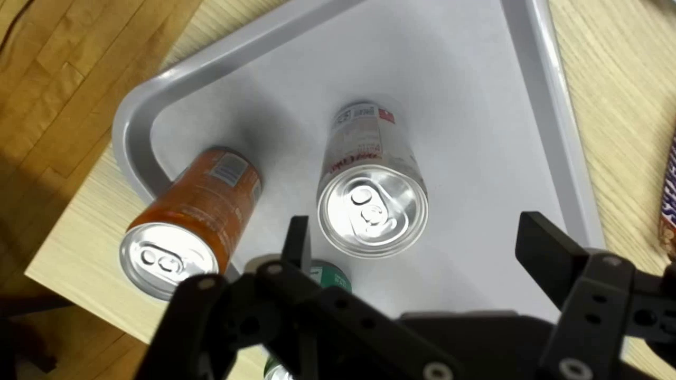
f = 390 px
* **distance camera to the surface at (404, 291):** 343 mm
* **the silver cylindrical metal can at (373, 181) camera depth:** 181 mm
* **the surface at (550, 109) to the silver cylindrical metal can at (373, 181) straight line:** 153 mm
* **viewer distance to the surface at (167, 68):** 253 mm
